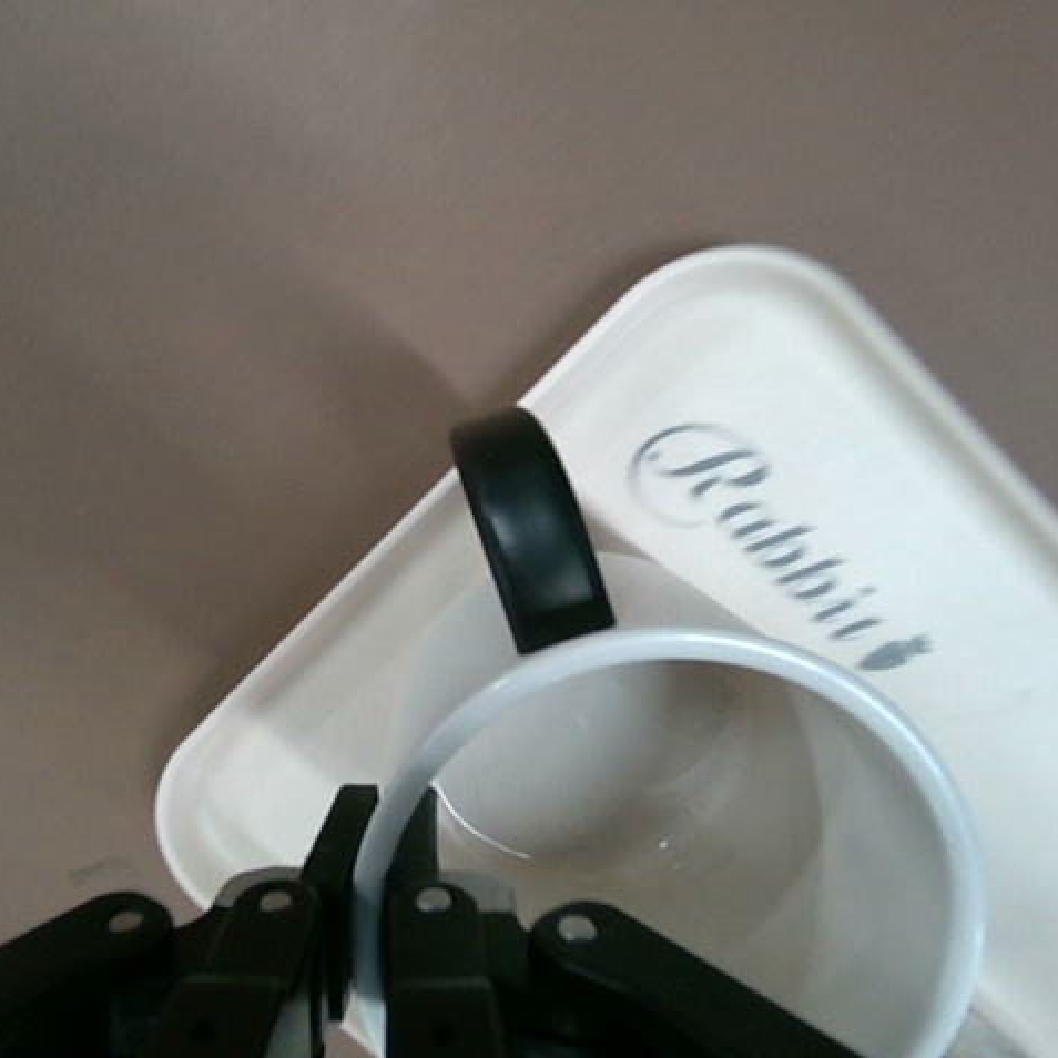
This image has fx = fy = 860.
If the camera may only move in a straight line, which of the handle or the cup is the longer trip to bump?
the cup
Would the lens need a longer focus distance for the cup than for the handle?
yes
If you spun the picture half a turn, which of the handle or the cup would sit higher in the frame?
the cup
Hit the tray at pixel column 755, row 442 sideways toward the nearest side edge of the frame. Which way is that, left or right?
right
